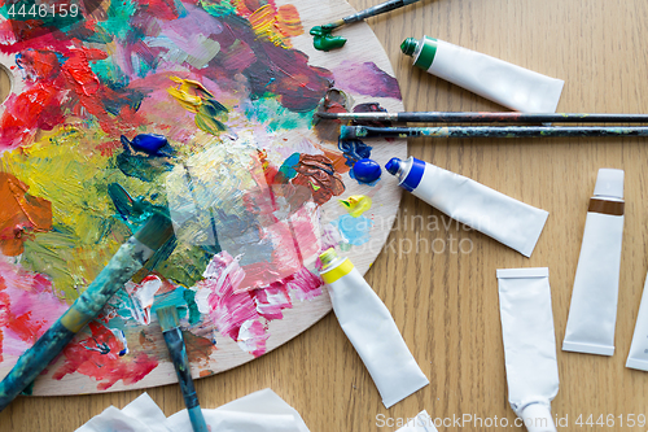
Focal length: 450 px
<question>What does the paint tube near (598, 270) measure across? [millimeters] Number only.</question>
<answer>27</answer>
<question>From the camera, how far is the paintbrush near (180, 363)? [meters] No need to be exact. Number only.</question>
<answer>0.27</answer>
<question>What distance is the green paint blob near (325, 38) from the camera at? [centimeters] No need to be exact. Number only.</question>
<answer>29</answer>
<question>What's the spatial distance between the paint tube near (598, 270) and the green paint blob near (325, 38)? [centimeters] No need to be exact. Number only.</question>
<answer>23</answer>
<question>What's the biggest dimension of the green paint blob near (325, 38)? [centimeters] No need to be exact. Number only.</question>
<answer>2</answer>
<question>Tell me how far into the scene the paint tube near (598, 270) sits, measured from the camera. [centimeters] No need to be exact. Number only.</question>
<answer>29</answer>
